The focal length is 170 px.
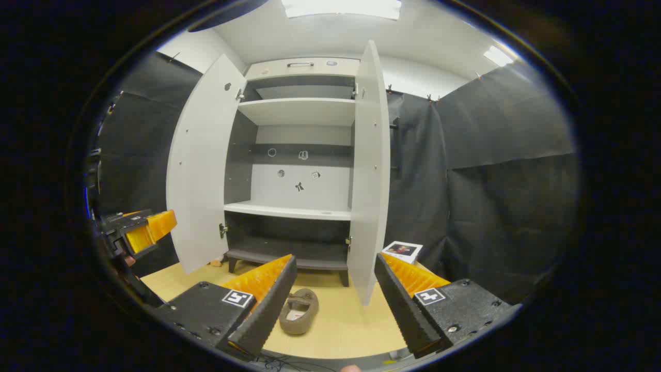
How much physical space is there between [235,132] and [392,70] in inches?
58.54

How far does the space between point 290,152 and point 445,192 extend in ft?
3.61

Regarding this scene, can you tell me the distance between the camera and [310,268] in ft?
1.59

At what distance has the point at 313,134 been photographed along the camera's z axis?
2.478 ft

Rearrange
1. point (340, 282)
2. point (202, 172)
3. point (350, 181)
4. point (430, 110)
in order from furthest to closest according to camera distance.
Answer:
point (430, 110)
point (350, 181)
point (340, 282)
point (202, 172)

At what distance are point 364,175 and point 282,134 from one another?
1.864ft

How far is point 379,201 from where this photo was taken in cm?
26.2

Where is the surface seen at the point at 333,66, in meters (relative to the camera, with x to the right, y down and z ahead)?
(0.008, -0.565, 0.494)

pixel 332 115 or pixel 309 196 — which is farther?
pixel 309 196

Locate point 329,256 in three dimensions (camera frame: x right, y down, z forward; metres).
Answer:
(-0.009, 0.280, 0.572)

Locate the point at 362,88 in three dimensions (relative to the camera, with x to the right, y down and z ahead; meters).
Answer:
(0.087, -0.329, 0.387)

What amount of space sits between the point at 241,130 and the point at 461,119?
133.6 centimetres

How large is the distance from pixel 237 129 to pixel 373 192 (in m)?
0.59

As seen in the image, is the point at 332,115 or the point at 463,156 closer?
the point at 332,115

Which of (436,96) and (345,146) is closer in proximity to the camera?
(345,146)

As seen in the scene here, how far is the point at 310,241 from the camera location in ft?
2.37

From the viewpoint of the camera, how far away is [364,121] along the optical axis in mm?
377

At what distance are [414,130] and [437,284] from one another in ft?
4.06

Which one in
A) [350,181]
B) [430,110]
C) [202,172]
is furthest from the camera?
[430,110]

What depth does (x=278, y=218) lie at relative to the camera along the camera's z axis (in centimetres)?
76.1

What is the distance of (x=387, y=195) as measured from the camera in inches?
10.19

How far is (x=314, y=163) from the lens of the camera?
763mm

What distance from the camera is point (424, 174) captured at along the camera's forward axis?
104.7 centimetres
